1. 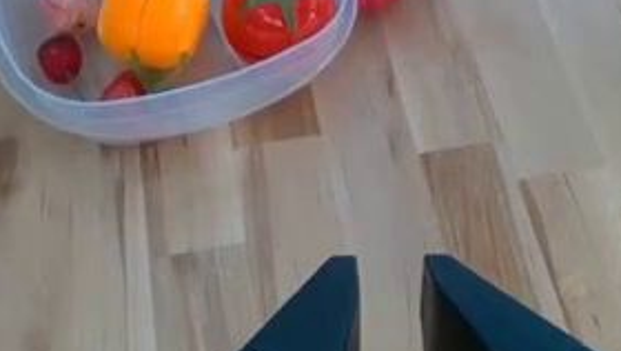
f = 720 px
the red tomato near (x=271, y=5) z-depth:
33.2 centimeters.
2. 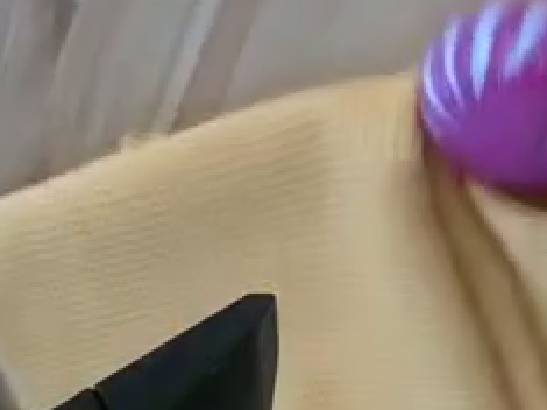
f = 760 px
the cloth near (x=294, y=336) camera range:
23.2 centimeters.
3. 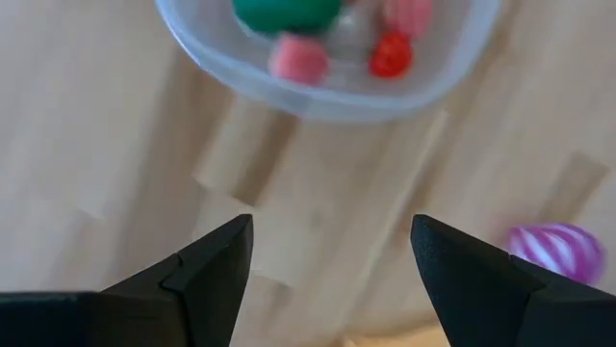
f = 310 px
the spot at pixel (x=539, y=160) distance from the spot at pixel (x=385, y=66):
13.5 centimeters.
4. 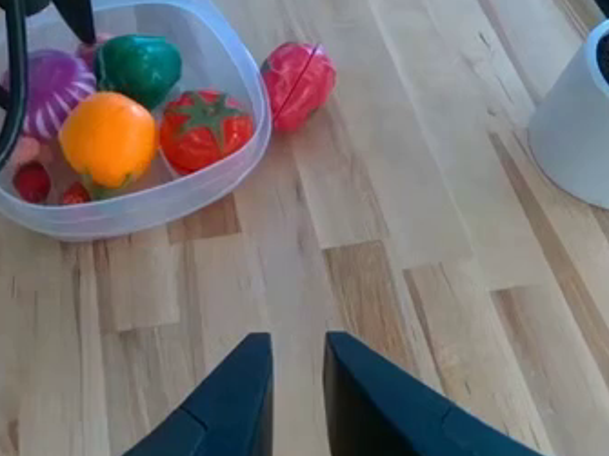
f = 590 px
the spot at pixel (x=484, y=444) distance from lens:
6.6 centimeters.
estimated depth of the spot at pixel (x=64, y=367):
30.4 centimeters.
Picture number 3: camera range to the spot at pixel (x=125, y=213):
19.9 centimeters.
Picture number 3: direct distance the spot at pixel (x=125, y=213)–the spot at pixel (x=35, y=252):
6.2 centimeters.
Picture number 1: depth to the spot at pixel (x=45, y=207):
34.2 centimeters.
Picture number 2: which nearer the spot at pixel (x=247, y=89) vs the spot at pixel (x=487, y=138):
The spot at pixel (x=487, y=138).
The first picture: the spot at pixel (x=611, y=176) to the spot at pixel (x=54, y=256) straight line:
27.0 centimeters.
